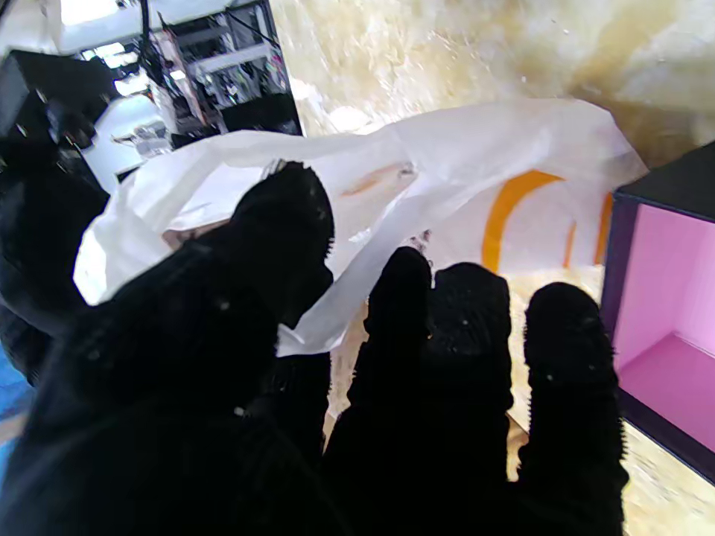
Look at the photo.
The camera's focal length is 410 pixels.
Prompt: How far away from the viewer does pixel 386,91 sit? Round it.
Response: Looks like 46cm.

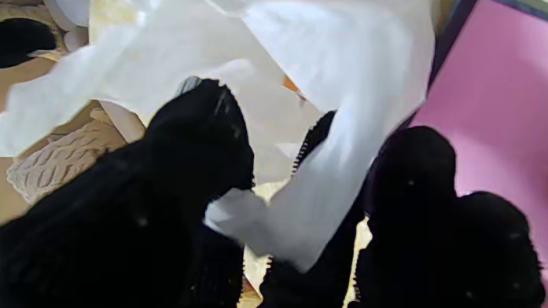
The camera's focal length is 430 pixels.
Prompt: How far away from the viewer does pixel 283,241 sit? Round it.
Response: Looks like 12cm.

